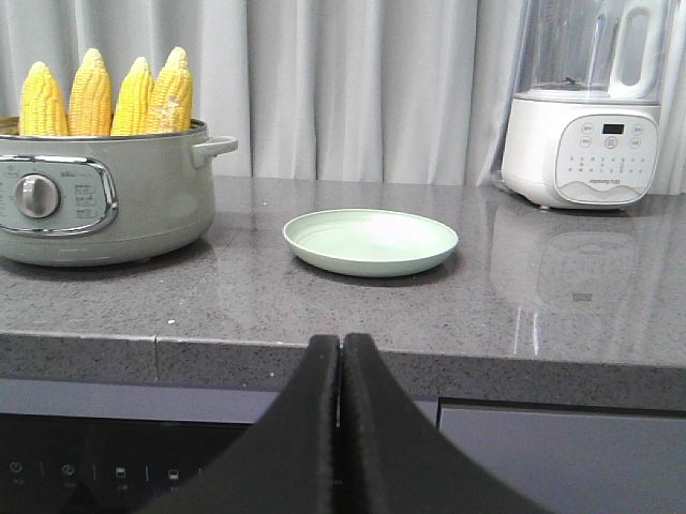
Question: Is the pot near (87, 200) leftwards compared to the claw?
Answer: yes

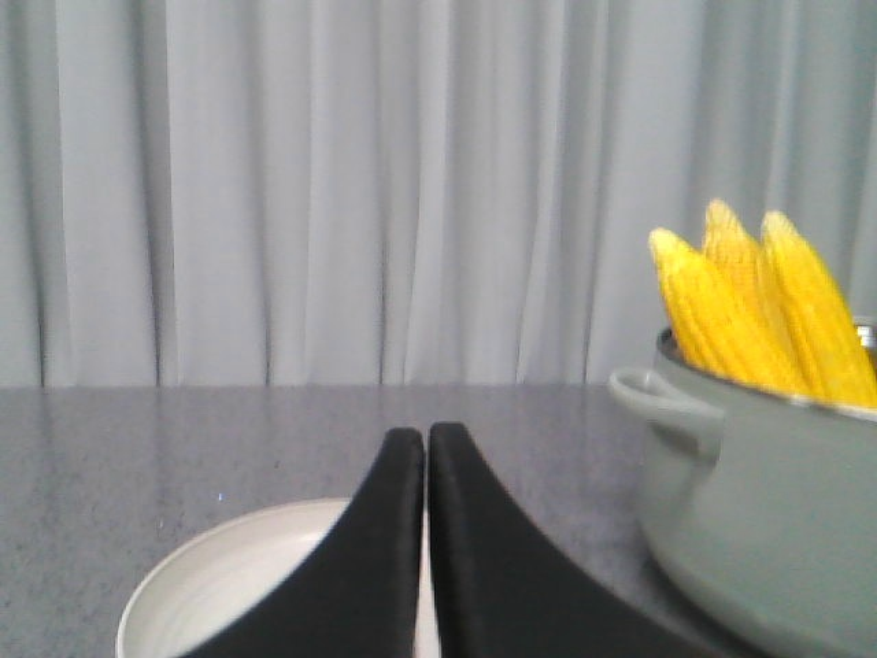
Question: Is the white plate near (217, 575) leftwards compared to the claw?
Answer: yes

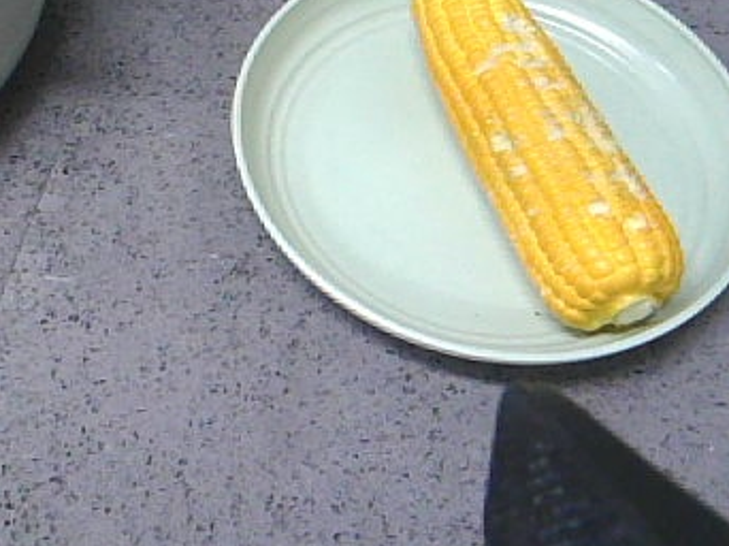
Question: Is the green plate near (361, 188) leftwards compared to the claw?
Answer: no

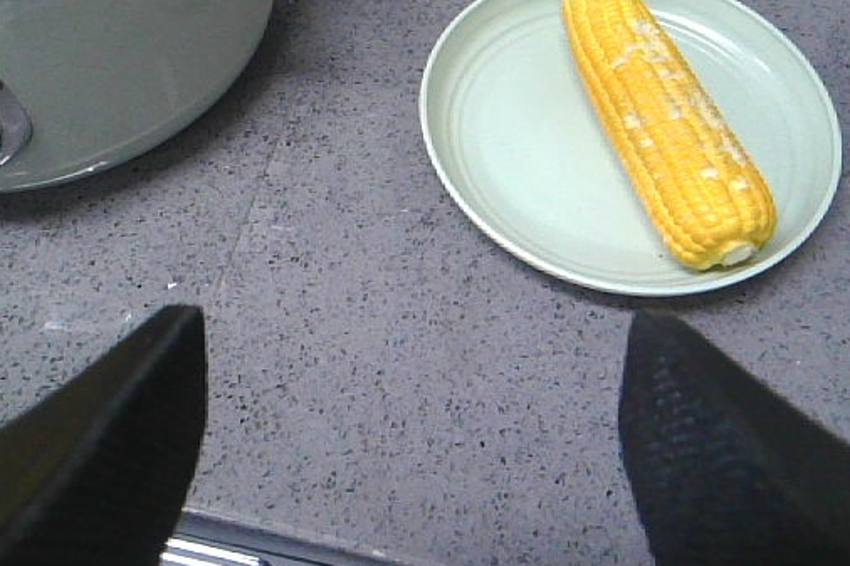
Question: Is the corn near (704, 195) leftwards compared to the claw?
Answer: no

